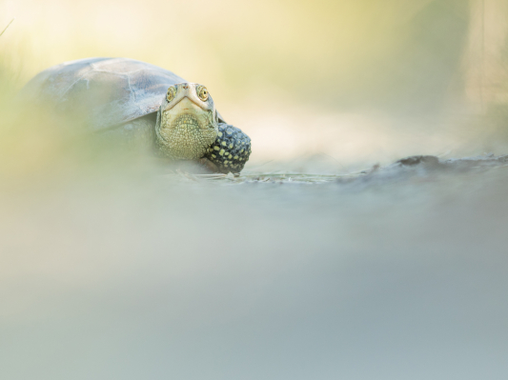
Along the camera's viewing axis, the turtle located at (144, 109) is 39.9 centimetres out.
